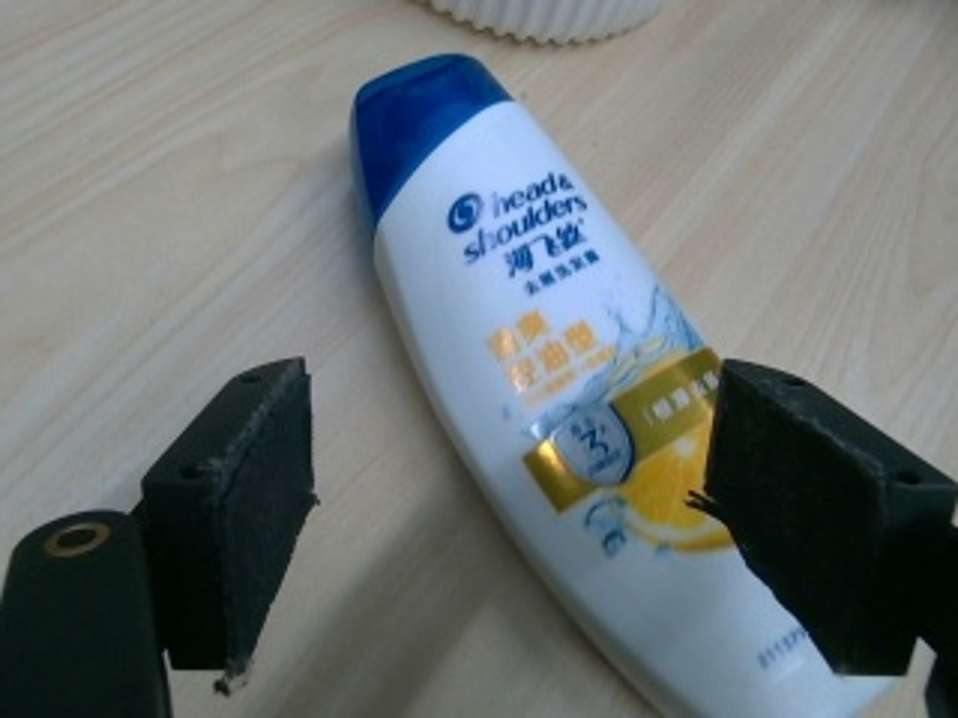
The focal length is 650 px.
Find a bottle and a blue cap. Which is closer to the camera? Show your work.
Bottle: at (564, 357), depth: about 13.2 cm
Blue cap: at (414, 106), depth: about 15.5 cm
Compare the depths: 13.2 < 15.5
Answer: bottle
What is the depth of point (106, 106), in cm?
18.2
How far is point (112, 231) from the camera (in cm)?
16.6
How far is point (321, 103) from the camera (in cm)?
19.5
